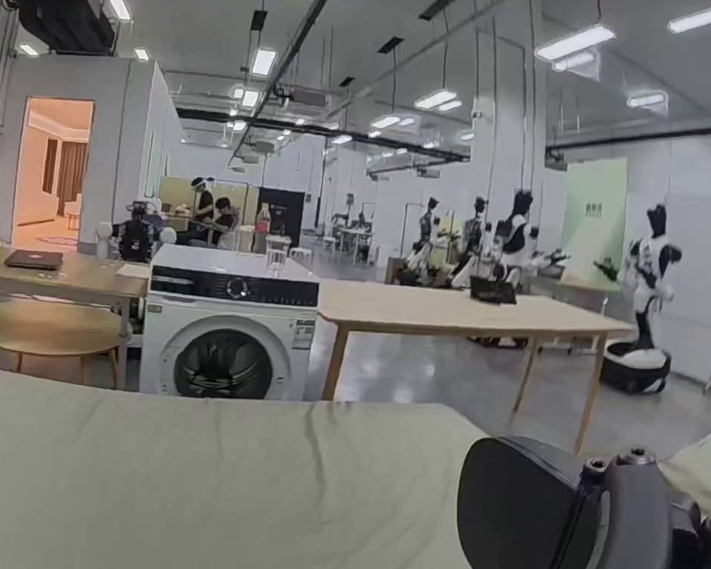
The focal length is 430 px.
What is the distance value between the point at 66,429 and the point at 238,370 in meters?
0.775

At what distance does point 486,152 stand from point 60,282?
655.6cm

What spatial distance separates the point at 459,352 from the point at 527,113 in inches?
176.62

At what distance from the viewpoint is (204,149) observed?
22.973ft

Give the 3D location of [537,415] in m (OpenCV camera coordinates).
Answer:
(1.259, 0.872, 2.726)

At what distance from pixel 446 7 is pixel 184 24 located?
4900mm

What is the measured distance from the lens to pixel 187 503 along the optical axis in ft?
2.045

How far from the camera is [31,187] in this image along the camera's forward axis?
15.991ft

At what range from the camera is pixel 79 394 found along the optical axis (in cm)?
84.7

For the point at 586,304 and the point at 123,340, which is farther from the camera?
the point at 586,304

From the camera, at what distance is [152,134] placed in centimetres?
565.9

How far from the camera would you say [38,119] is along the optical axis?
4704 mm

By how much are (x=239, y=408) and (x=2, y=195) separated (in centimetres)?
609.0

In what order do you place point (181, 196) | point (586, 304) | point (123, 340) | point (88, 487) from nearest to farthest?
point (88, 487) < point (123, 340) < point (586, 304) < point (181, 196)

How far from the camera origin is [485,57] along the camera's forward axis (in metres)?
6.417

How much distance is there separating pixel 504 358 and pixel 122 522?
12.899 feet

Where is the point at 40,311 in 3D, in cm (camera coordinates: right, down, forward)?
(-146.4, 17.0, 164.1)

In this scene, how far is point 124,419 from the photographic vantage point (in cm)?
82.1

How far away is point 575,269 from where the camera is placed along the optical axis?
4779mm

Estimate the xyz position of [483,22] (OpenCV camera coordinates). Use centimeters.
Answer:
(246.0, -420.0, 626.6)

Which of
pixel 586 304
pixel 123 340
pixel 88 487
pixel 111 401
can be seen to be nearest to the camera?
pixel 88 487

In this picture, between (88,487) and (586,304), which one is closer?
(88,487)

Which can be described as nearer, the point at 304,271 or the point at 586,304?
the point at 304,271
